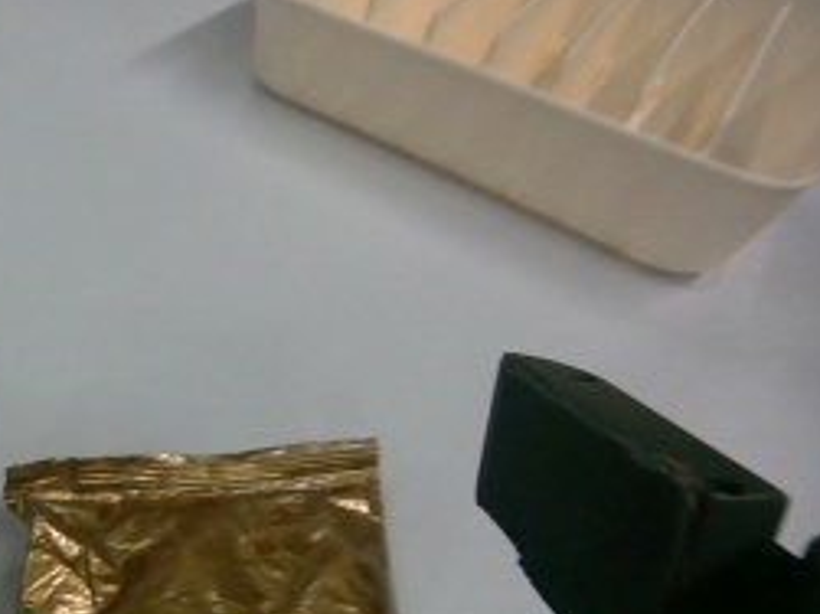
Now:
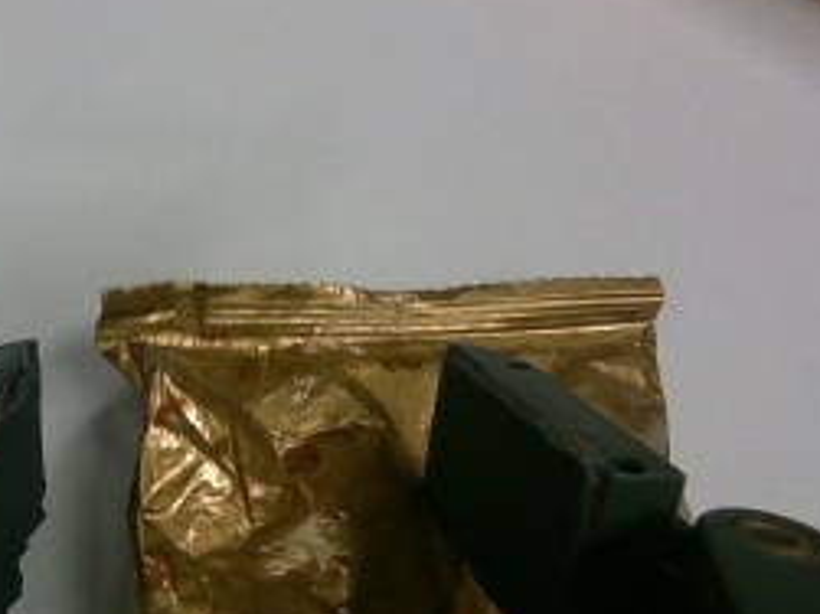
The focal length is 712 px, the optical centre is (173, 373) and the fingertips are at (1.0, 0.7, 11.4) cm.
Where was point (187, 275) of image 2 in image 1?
[63, 455]
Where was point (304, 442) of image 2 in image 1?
[137, 556]
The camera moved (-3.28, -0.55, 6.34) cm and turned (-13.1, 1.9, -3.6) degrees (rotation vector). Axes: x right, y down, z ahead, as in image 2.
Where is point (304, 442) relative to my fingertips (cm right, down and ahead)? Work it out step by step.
Same point in image 1: (137, 556)
Lens distortion: small
Corrected for the turn = (137, 556) rotated by (13.1, -1.9, 3.6) degrees = (109, 386)
Parallax in x = 109 - 304 = -195 px
Pixels from centre = 109 - 173 = -64 px
Depth = (focal length · move right - pixels from centre · move ahead) / parallax = (712 · (-3.28) - (-64) · 6.34) / (-195) = (-2335.36 - (-405.76)) / (-195) = -1929.6 / (-195) = 9.9 cm
Right of the camera = (x - centre x) · depth / focal length = (304 - 173) · 9.9 / 712 = 1.8 cm
Down from the camera = (y - centre y) · depth / focal length = (442 - 373) · 9.9 / 712 = 1.0 cm
Offset = (right, down, depth) - fingertips = (1.8, 1.0, 9.9) - (1.0, 0.7, 11.4) = (0.8, 0.3, -1.5) cm
If I closed now, would that point be between the fingertips? yes
